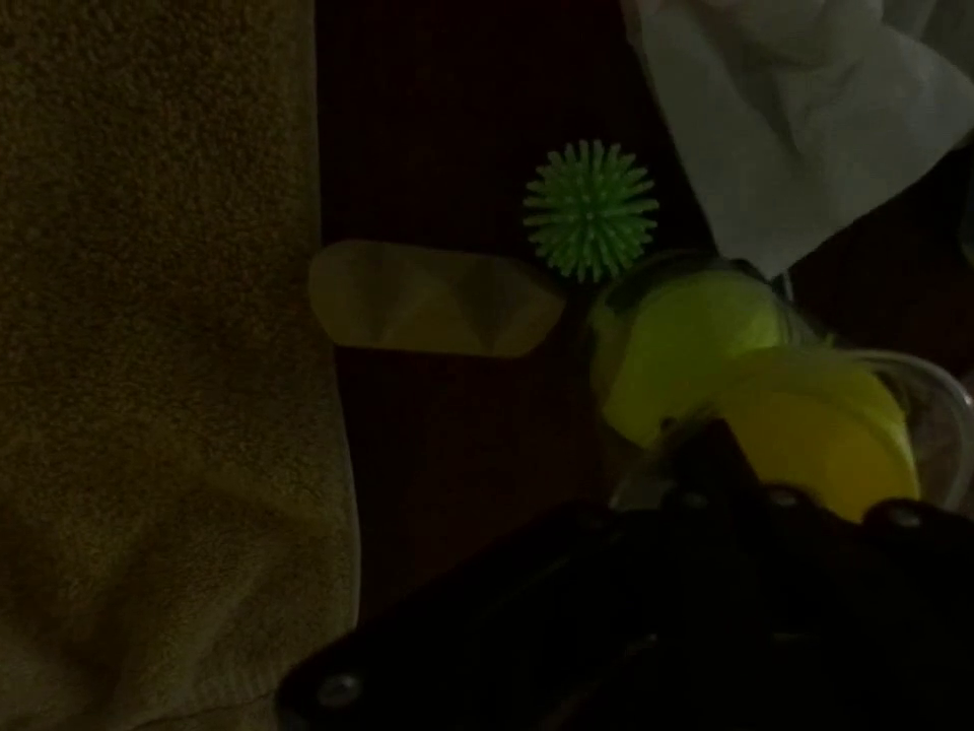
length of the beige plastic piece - 3.0 inches
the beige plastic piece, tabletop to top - 0.7 inches
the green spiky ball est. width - 1.5 inches
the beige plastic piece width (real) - 1.2 inches
